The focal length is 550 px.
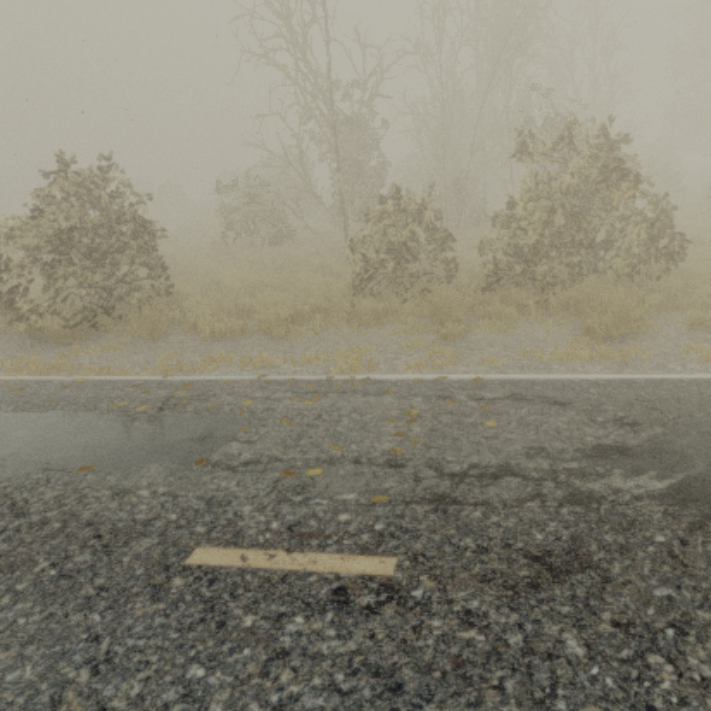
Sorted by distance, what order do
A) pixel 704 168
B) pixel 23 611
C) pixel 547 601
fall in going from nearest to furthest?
pixel 547 601, pixel 23 611, pixel 704 168

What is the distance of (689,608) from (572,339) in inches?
221

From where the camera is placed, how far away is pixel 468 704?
108 inches

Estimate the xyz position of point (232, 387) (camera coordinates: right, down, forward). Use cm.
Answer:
(-156, 41, 750)

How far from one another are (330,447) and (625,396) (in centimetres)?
328

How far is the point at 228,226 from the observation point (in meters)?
19.3

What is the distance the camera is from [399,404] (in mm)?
6289

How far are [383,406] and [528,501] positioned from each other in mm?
2404

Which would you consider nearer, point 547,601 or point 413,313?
point 547,601

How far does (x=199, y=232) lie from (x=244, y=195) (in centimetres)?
573

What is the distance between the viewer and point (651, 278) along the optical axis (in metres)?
10.2

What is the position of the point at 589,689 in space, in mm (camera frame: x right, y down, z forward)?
(1193, 1694, 2688)

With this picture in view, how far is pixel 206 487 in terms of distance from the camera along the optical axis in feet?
16.5

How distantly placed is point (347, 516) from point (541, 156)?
346 inches

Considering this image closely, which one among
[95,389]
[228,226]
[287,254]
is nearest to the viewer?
[95,389]

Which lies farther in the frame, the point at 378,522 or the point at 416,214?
the point at 416,214

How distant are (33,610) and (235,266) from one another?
11.5m

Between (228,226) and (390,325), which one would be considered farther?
(228,226)

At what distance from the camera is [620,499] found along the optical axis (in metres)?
4.04

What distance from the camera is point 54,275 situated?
10.6 metres

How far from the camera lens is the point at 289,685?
119 inches

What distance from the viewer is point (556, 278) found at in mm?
10397

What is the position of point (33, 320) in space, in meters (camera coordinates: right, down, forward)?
(-5.99, -0.68, 11.37)
